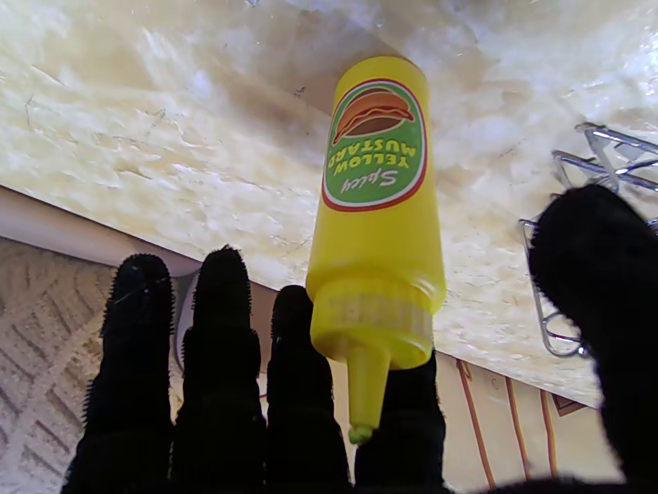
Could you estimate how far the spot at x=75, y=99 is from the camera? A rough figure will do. 21 cm
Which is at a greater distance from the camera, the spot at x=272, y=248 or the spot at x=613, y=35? The spot at x=272, y=248
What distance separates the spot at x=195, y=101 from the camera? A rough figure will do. 21 cm
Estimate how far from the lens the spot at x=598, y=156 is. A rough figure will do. 21 cm
